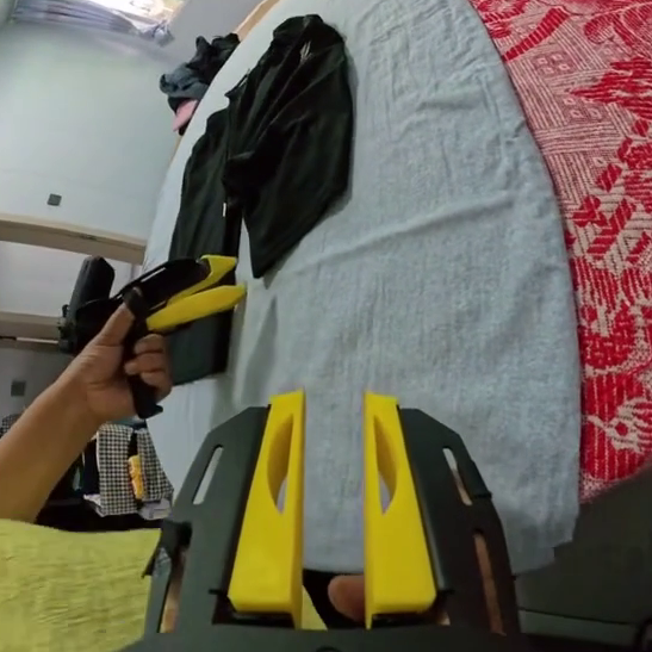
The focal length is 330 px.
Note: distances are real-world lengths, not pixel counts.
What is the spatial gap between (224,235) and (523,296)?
67.2cm

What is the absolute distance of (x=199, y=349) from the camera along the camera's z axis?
736mm

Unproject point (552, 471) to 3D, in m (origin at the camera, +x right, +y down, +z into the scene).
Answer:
(0.195, 0.112, 0.225)

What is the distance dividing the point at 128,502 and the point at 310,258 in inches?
113.63

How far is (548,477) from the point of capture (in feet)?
0.74

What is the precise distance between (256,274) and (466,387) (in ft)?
1.45

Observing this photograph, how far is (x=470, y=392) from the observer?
0.993ft

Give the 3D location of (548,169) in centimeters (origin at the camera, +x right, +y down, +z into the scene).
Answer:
(22.4, -17.6, 29.2)

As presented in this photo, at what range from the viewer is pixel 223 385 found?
67.2cm

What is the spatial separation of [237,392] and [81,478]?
3014 mm

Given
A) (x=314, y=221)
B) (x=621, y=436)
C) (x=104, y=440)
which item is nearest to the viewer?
(x=621, y=436)

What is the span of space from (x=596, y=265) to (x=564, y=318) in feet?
0.21

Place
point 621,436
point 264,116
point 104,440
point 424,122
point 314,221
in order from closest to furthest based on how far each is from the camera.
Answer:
point 621,436 < point 424,122 < point 314,221 < point 264,116 < point 104,440

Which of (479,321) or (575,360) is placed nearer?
(575,360)

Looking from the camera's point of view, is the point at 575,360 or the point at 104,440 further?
the point at 104,440

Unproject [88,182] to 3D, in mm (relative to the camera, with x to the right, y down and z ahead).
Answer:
(-3187, -2165, 3850)

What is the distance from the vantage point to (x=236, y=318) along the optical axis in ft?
2.23

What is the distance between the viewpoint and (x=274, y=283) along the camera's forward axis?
1.955ft

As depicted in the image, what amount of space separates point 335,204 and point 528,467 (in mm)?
446

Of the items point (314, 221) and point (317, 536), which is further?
point (314, 221)

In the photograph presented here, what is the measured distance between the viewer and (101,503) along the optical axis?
6.998ft

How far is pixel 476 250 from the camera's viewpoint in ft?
1.09

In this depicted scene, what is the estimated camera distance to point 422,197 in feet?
1.31
